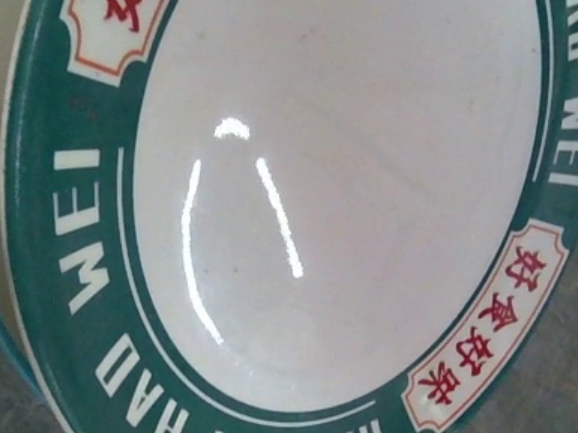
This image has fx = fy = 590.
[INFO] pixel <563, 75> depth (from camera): 0.183 meters
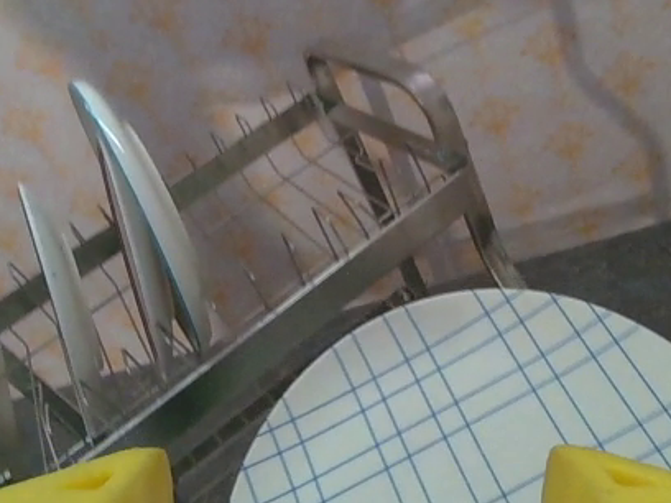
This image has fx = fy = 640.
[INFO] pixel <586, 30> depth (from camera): 0.637 meters
